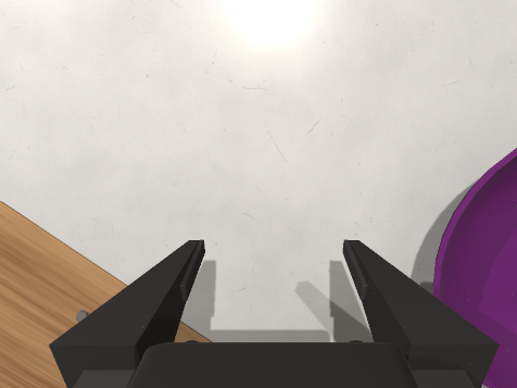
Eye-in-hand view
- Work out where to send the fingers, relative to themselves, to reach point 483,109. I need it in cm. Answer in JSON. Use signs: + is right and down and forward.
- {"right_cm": 10.9, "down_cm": -5.2, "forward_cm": 4.8}
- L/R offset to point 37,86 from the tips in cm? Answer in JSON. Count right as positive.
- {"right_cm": -11.8}
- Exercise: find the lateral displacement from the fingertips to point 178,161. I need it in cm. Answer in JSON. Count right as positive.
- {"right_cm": -5.0}
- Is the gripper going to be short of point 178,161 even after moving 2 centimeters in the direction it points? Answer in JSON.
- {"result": true}
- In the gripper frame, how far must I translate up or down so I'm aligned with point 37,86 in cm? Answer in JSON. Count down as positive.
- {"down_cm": -6.3}
